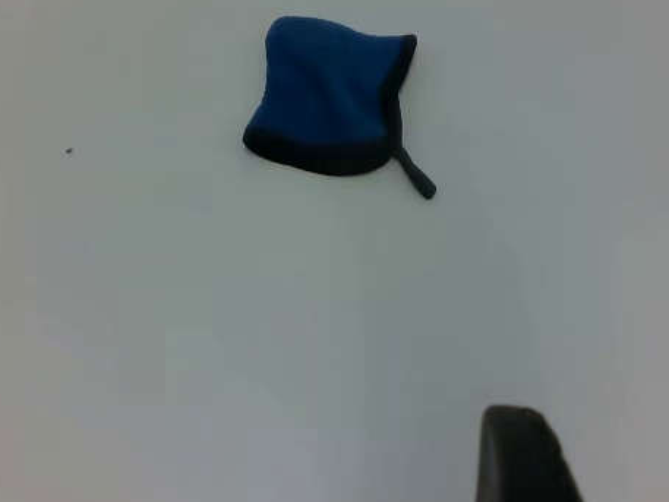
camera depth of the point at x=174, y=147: 23.4 in.
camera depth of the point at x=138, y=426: 19.5 in.
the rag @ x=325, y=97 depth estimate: 23.6 in.
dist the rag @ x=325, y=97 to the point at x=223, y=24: 4.4 in.
